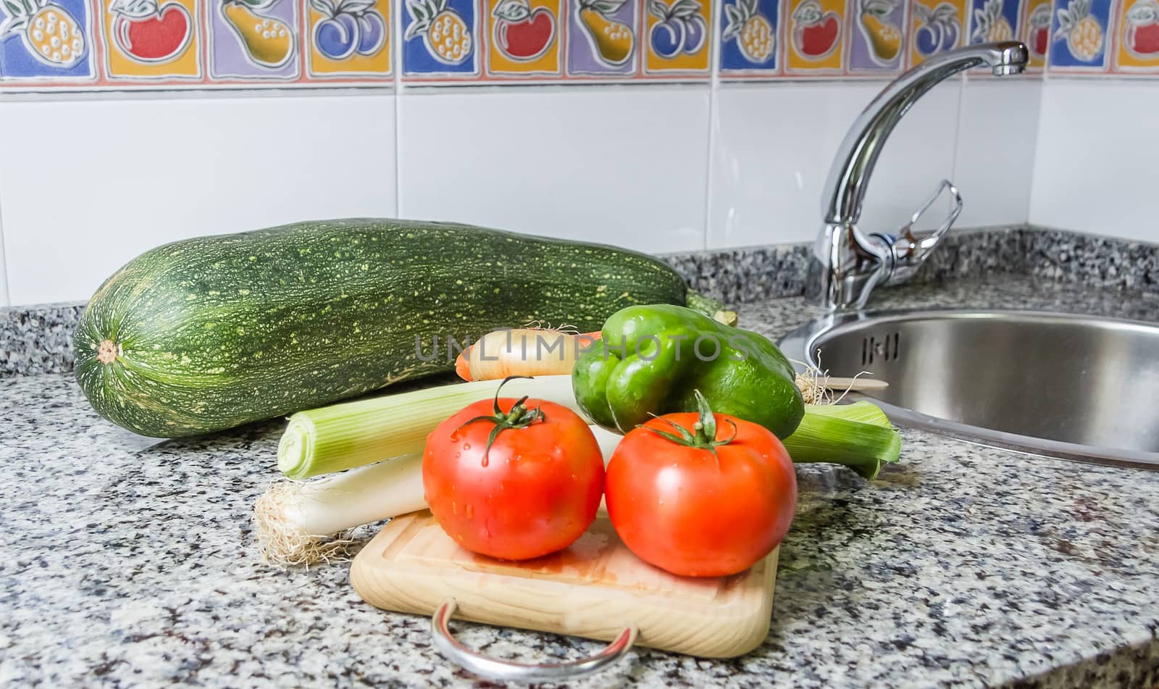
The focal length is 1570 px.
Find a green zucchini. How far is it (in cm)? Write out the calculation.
Location: (329, 312)
Edge pixels: (79, 354), (668, 266)
Apparent span = √((668 − 79)² + (354 − 266)²) = 596 px
Real span ≈ 33.9 cm
Distance from the camera = focal length × real span / apparent span = 1570 × 33.9 / 596 = 89.3 cm
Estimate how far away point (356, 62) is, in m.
1.03
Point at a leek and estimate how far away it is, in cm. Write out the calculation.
Location: (348, 507)
Edge pixels: (258, 535), (616, 434)
Apparent span = √((616 − 258)² + (535 − 434)²) = 372 px
Real span ≈ 17.2 cm
Distance from the camera = focal length × real span / apparent span = 1570 × 17.2 / 372 = 72.6 cm
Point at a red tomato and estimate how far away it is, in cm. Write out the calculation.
Location: (700, 497)
Edge pixels: (608, 492), (795, 499)
Apparent span = √((795 − 608)² + (499 − 492)²) = 187 px
Real span ≈ 7.9 cm
Distance from the camera = focal length × real span / apparent span = 1570 × 7.9 / 187 = 66.3 cm
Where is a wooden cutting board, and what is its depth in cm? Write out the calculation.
Location: (566, 590)
Edge pixels: (353, 563), (768, 615)
Apparent span = √((768 − 353)² + (615 − 563)²) = 418 px
Real span ≈ 17.8 cm
Distance from the camera = focal length × real span / apparent span = 1570 × 17.8 / 418 = 66.9 cm
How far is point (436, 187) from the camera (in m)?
1.09
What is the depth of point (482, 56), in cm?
107.7
